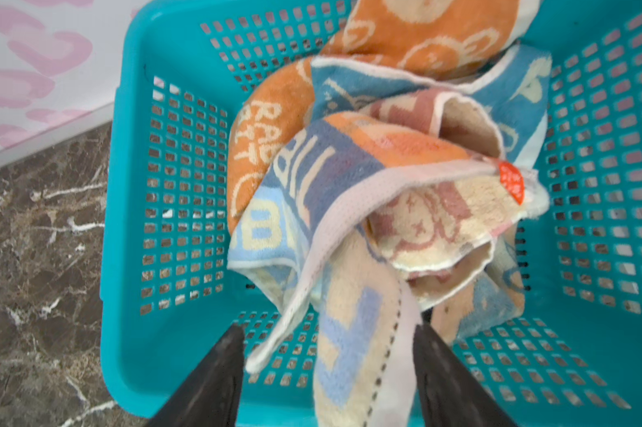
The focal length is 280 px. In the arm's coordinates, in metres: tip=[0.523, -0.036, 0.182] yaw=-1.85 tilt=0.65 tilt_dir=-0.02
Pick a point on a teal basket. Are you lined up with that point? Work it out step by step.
Teal basket: at (173, 63)
Where the gripper would land if it went straight down: (333, 322)
Offset right in the picture ≈ -0.139 m
Offset up in the picture ≈ 0.159 m
Picture right, in the arm's axes = (cos(yaw), sin(yaw)) = (cos(-1.85), sin(-1.85)) = (-0.276, -0.961)
Picture up, in the arm's axes = (-sin(yaw), cos(yaw)) = (0.961, -0.276)
Move = offset right * picture right + offset up * picture up = -0.139 * (-0.276, -0.961) + 0.159 * (0.961, -0.276) = (0.191, 0.090) m
New position = tip + move = (0.523, -0.036) + (0.191, 0.090) = (0.714, 0.054) m
Distance to move = sqrt(0.191^2 + 0.090^2) = 0.211 m
Lined up (within 0.02 m)? 0.211 >= 0.02, so no
